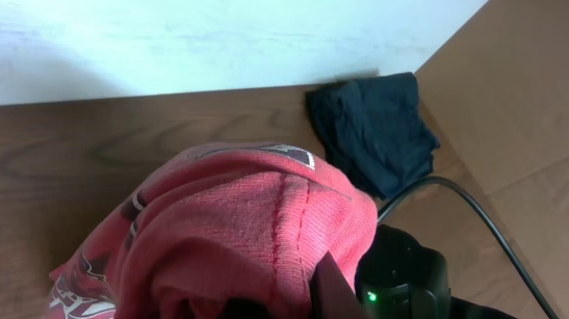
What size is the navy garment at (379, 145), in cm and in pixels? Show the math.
True size ≈ 26.0 cm
Endpoints: (356, 80), (397, 193)
Size in pixels = sqrt((397 - 356)^2 + (193 - 80)^2) = 120 px
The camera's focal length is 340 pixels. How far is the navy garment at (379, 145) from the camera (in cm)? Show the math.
Distance = focal length * true size / size in pixels = 340 * 26.0 / 120 = 73.7 cm
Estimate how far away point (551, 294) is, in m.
0.825
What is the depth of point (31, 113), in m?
0.505
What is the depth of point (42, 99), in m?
0.517
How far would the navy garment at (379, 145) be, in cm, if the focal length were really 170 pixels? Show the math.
Distance = focal length * true size / size in pixels = 170 * 26.0 / 120 = 36.8 cm
